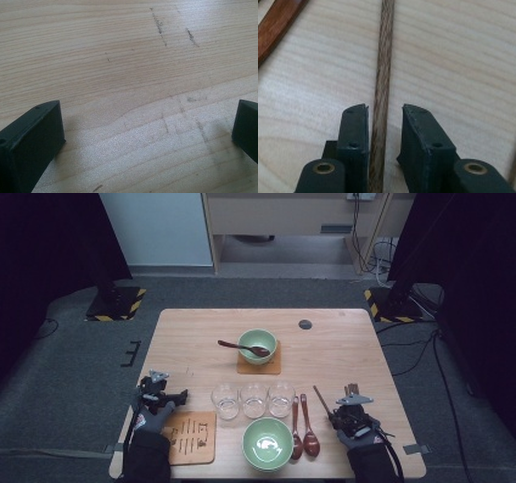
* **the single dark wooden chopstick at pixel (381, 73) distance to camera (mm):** 130
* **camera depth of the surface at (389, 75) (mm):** 130
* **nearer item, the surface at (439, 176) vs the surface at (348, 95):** surface at (439, 176)
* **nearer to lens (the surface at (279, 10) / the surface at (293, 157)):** surface at (293, 157)
